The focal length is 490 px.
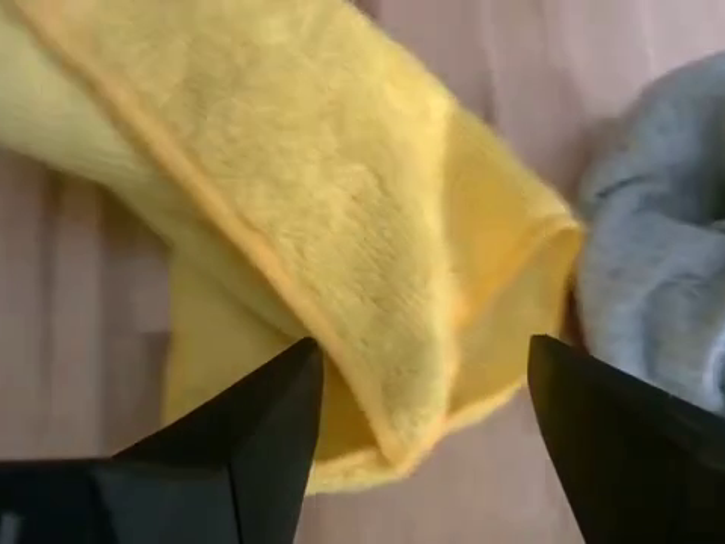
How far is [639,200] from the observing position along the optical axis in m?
0.163

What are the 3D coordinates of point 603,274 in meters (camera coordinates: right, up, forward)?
(0.078, -0.001, 0.155)

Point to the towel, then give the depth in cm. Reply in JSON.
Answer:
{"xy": [391, 302], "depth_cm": 12.3}

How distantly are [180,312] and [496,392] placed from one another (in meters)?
0.091

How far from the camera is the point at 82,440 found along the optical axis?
4.67 inches

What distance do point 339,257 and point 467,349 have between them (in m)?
0.049

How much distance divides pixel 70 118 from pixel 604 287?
15.6 cm

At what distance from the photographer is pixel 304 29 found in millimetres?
138

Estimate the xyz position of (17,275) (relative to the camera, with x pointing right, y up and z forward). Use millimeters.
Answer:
(-84, -1, 121)

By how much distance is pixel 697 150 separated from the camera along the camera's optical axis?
6.24 inches

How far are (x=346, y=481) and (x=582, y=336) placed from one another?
0.099 metres

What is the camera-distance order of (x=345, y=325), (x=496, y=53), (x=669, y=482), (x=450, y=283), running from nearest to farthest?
1. (x=669, y=482)
2. (x=345, y=325)
3. (x=450, y=283)
4. (x=496, y=53)

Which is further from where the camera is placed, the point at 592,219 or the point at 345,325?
the point at 592,219

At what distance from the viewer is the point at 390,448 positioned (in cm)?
11.5

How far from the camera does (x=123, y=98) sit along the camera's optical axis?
11.8cm

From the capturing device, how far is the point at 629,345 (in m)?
0.152

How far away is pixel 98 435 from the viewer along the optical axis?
120 millimetres

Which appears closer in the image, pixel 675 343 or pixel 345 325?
pixel 345 325
